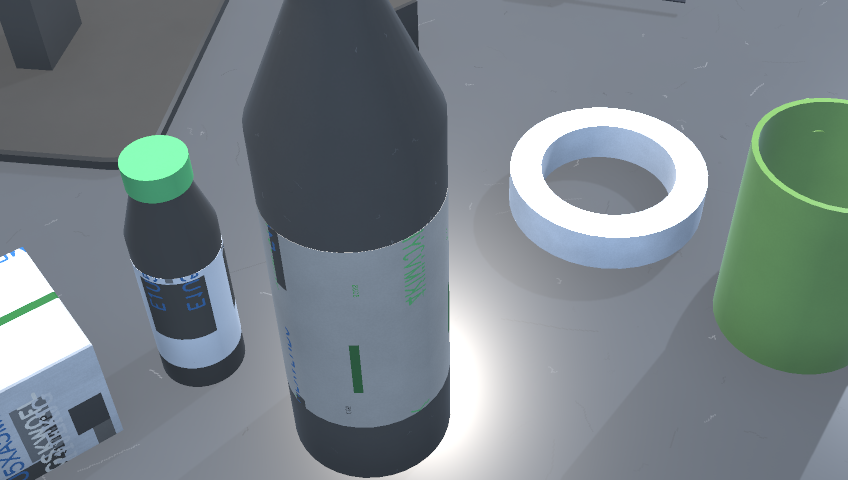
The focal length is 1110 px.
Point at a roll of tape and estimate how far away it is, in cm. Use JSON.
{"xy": [602, 231], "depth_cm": 59.2}
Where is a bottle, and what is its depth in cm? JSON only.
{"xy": [180, 263], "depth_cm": 49.3}
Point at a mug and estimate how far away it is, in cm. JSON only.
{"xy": [790, 242], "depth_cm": 49.8}
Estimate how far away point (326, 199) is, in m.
0.390
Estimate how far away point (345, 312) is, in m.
0.432
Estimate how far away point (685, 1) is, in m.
0.773
